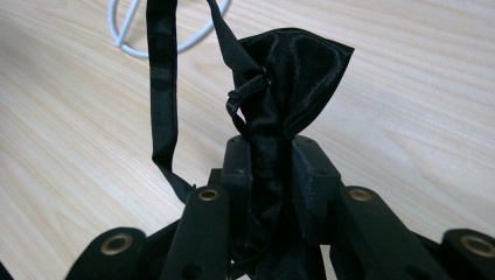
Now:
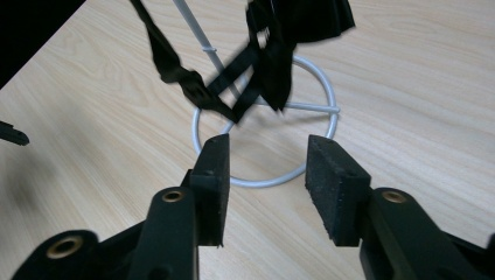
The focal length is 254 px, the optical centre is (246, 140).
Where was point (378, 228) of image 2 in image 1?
on the gripper
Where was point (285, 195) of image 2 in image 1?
[189, 58]
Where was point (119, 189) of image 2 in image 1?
[46, 83]
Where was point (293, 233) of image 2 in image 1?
[194, 86]
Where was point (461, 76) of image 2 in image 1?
out of view
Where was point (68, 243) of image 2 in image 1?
on the gripper
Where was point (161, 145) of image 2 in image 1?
[82, 39]
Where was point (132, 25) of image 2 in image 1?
out of view
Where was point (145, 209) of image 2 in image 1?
[71, 94]
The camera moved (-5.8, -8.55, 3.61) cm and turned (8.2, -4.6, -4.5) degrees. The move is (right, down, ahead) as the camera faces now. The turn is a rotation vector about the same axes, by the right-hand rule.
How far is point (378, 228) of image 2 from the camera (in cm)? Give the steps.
Same point in image 1: it moves with the camera, so can't triangulate
Depth by eye ≈ 6.4 cm
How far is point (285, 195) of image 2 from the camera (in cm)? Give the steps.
Same point in image 1: (189, 58)
Lens distortion: small
With the camera's turn undone = (189, 58) rotated by (-8.2, 4.6, 4.5) degrees = (217, 94)
Parallax in y = 94 - 195 = -101 px
Pixels from centre = 94 - 140 = -46 px
Depth = (focal length * move down - pixels from centre * move ahead) / parallax = (254 * (-8.55) - (-46) * 3.61) / (-101) = (-2171.7 - (-166.06)) / (-101) = -2005.64 / (-101) = 19.9 cm
